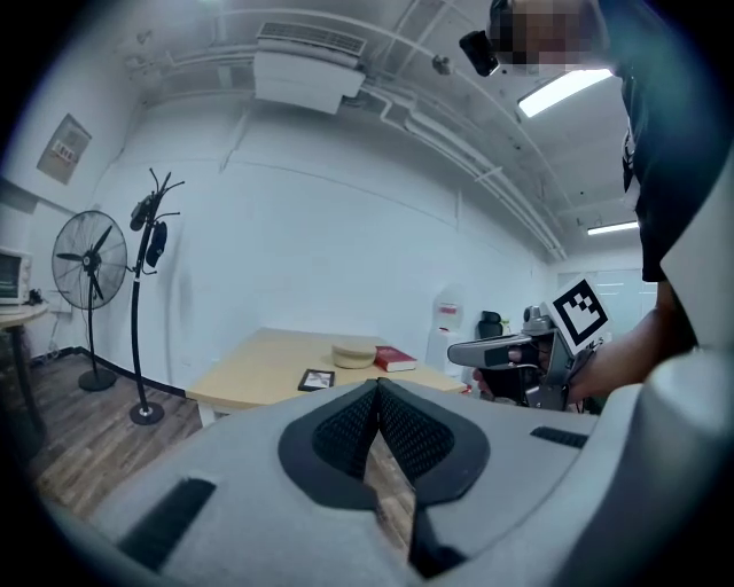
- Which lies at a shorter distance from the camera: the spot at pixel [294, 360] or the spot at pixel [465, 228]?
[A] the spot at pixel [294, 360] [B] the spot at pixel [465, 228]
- [A] the spot at pixel [294, 360]
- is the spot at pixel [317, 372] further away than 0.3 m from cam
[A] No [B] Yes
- [B] Yes
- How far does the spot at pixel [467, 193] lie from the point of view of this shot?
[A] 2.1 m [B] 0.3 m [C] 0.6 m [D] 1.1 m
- [A] 2.1 m
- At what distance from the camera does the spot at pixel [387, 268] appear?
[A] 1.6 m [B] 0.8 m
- [A] 1.6 m
